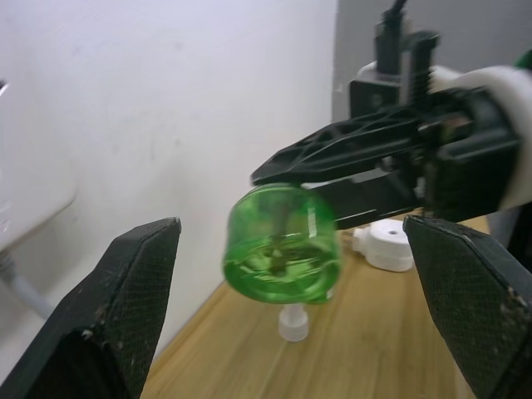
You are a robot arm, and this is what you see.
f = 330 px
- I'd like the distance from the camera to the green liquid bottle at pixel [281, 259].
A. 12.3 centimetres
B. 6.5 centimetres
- A
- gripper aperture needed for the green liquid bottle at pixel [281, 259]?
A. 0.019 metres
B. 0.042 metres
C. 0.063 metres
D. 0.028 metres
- B
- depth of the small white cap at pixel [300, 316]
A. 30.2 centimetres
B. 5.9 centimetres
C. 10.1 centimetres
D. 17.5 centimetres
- A
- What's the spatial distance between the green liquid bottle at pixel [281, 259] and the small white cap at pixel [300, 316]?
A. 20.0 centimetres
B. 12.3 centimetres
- A
